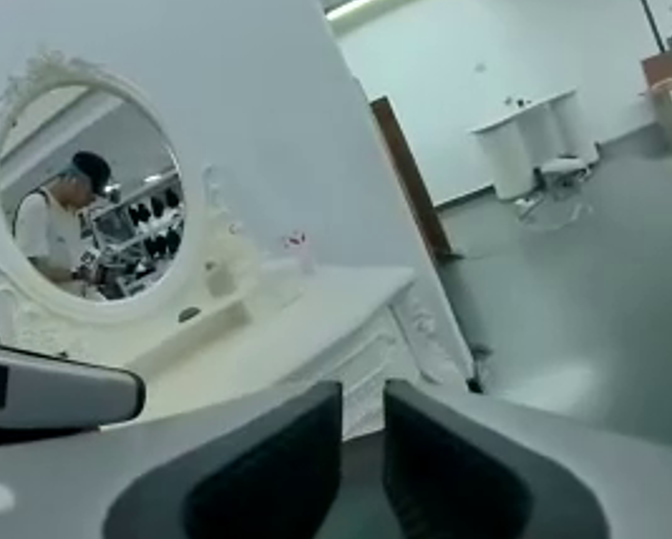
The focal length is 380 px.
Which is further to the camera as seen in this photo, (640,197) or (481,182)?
(481,182)

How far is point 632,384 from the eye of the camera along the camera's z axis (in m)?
1.090

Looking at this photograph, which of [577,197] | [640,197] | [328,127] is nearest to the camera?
[328,127]

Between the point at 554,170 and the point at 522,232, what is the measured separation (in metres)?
0.937

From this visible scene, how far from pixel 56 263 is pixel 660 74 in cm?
486.4

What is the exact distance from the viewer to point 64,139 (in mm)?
865

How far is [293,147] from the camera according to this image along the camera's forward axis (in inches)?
42.73

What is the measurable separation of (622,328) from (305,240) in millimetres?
1310

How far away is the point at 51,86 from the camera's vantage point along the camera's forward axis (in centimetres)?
76.7

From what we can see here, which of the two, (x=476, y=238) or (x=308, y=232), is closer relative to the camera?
(x=308, y=232)

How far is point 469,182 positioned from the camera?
378.9cm

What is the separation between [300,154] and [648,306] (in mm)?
1536

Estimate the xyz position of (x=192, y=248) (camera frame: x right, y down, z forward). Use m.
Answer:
(-0.380, -0.049, 0.984)

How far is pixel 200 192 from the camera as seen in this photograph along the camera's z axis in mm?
986

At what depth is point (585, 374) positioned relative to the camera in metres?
1.258

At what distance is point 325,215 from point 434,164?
3004 mm

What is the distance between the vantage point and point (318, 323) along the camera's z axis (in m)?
0.806

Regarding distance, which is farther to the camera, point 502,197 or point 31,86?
point 502,197

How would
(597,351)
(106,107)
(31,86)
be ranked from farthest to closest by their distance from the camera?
1. (597,351)
2. (106,107)
3. (31,86)

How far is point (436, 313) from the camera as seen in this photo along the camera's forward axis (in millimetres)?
1344

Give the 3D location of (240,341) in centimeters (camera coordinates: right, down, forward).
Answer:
(-22.5, 17.2, 90.2)

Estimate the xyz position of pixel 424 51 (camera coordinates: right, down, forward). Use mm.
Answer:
(893, -2196, 3376)

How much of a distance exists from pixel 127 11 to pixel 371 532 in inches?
69.79
